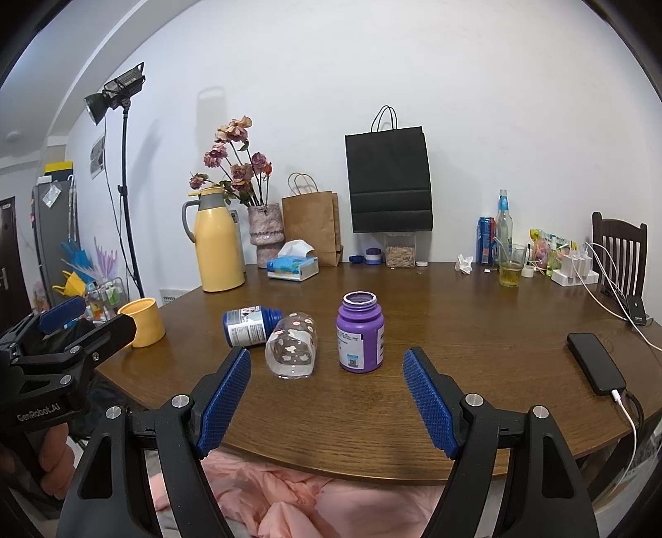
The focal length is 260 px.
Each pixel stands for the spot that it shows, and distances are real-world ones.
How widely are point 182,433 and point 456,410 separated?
87mm

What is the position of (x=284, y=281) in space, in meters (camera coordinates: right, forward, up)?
(-0.128, 0.767, 0.000)

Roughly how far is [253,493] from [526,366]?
0.43 m

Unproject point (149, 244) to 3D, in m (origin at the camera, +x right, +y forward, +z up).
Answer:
(-1.092, 1.277, 0.226)

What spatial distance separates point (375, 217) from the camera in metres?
0.75

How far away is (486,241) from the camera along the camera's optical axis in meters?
0.73

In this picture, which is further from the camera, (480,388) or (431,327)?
(431,327)

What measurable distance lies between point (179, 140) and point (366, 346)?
133.4 centimetres

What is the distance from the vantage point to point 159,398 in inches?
10.62

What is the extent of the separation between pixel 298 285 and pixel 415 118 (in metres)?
0.69

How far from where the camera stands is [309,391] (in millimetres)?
294

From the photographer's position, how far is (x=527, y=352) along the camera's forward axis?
291 mm

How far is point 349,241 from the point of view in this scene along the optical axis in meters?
0.92

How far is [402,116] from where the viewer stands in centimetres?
71.5

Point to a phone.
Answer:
(596, 363)

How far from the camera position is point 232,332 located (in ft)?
1.22

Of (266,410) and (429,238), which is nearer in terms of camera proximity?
(266,410)

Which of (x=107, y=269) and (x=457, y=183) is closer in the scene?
(x=457, y=183)
